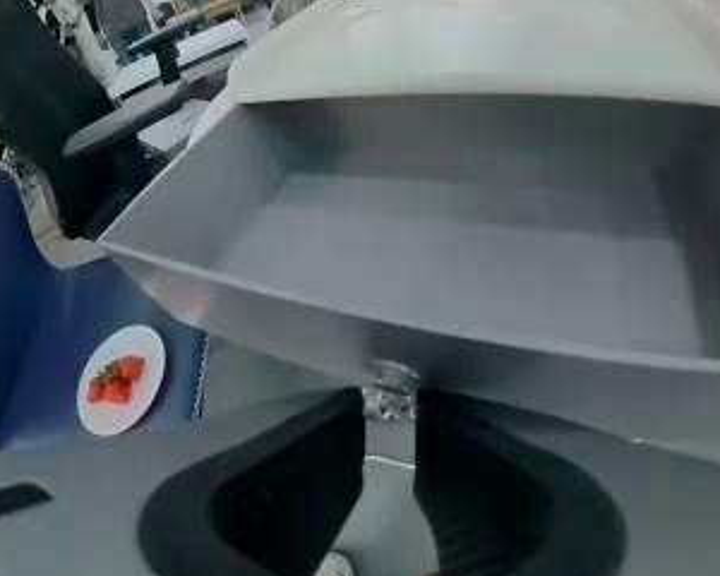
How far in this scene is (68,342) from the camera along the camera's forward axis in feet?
1.728

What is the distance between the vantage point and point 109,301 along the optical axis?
0.558 meters

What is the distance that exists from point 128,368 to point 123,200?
16.48 inches

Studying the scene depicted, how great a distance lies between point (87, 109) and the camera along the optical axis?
76.3cm

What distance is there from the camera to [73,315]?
1.833ft

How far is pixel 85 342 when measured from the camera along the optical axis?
517mm

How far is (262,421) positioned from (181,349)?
445 millimetres

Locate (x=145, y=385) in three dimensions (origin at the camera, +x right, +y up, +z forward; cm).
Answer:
(-27.5, -13.2, 44.2)

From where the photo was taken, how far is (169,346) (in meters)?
0.478

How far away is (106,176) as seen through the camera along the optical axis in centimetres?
78.3

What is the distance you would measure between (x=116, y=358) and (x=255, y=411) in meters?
0.500

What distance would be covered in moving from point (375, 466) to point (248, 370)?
38.6cm

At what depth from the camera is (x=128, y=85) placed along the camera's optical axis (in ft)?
4.055

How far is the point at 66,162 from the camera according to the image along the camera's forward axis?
25.80 inches

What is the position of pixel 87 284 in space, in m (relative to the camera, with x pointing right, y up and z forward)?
(-0.503, -0.011, 0.600)

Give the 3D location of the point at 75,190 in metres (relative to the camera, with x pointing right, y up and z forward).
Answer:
(-0.631, 0.187, 0.678)
